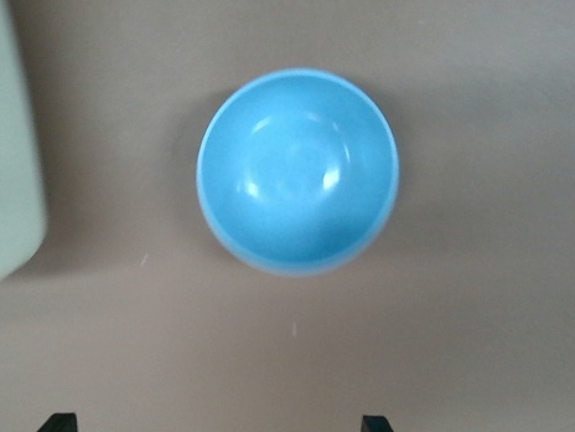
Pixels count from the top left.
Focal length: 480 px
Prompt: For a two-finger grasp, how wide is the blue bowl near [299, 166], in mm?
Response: Approx. 142 millimeters

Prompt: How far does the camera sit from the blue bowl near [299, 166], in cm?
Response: Approx. 36.1 centimeters

